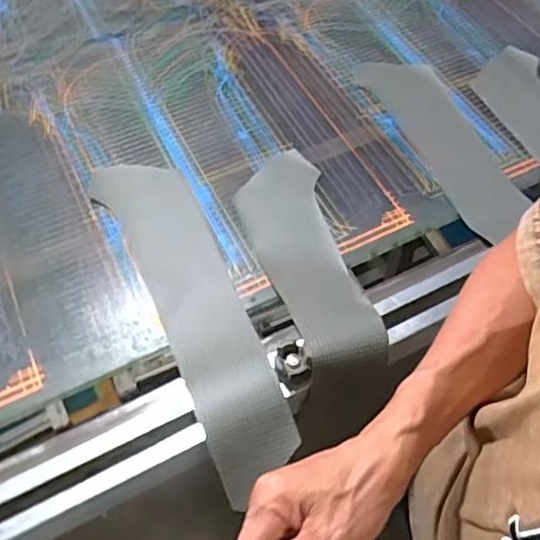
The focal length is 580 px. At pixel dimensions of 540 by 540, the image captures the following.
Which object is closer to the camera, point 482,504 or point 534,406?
point 534,406

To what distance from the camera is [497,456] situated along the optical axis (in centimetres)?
33.8

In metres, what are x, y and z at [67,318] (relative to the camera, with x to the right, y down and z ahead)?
(-0.215, 0.051, 0.638)

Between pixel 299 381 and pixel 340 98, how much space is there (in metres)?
0.438

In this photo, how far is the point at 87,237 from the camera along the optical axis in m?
0.696

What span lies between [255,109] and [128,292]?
0.320 m

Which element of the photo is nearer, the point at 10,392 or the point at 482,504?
the point at 482,504

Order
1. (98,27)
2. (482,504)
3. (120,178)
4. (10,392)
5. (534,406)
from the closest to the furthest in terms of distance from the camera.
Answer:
(534,406)
(482,504)
(10,392)
(120,178)
(98,27)

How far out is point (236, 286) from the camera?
0.651m

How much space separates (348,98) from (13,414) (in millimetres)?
569

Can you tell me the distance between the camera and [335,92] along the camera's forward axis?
2.668 feet

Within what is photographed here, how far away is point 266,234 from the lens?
68.6 centimetres

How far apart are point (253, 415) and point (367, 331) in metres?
0.142

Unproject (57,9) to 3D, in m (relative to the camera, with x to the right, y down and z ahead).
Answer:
(-0.340, -0.422, 0.958)

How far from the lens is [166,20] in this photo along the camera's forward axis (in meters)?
0.911

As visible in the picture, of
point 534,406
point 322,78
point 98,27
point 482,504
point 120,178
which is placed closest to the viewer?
point 534,406

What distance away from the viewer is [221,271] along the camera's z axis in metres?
0.660

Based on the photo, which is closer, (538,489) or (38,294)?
(538,489)

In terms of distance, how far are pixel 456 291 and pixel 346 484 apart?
32.5 centimetres

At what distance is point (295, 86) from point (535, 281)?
0.539 metres

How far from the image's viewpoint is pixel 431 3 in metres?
0.894

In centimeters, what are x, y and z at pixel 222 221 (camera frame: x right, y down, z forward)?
(-5.5, -5.8, 69.9)

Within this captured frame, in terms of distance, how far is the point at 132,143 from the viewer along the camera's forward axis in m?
0.777
